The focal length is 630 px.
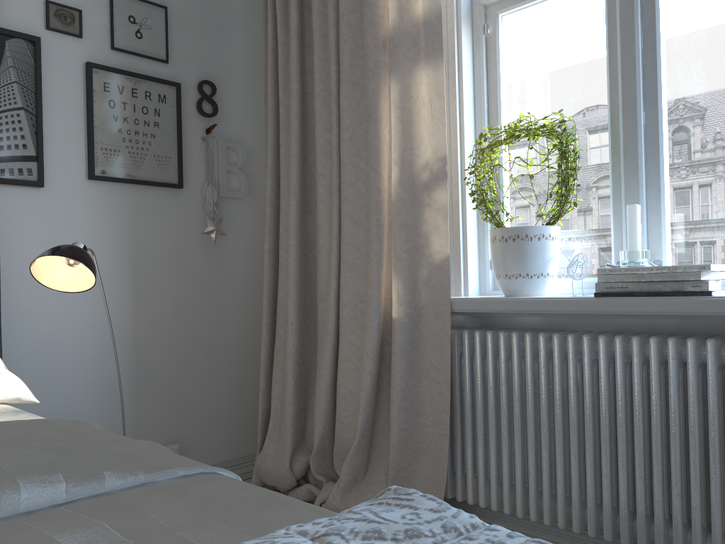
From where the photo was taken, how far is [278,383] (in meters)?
2.33

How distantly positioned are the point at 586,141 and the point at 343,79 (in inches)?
32.4

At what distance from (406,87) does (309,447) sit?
1.30 metres

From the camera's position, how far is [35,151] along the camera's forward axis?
209cm

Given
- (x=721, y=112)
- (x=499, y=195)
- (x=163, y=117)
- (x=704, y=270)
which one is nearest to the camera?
(x=704, y=270)

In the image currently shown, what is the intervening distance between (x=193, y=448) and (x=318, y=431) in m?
0.63

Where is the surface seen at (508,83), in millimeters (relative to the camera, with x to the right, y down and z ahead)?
(498, -679, 2137)

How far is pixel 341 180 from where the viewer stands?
84.6 inches

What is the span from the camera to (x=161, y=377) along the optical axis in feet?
7.90

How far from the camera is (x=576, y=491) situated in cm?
171

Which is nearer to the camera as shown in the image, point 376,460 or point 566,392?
point 566,392

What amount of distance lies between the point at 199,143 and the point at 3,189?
0.77 metres

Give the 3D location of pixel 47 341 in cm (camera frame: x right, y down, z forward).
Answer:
(-106, 19, 212)

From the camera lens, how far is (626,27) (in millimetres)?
1809

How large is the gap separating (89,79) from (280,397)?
1319mm

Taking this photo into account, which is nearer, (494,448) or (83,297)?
(494,448)

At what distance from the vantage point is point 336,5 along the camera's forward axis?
7.23 ft

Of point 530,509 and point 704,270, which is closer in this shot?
point 704,270

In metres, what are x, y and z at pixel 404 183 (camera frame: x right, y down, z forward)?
(0.13, -0.31, 1.97)

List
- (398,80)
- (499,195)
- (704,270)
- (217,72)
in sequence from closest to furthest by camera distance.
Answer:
(704,270) → (398,80) → (499,195) → (217,72)

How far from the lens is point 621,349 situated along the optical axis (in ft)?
5.30

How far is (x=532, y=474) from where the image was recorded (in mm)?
1798

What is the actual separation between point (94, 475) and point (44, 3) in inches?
76.1
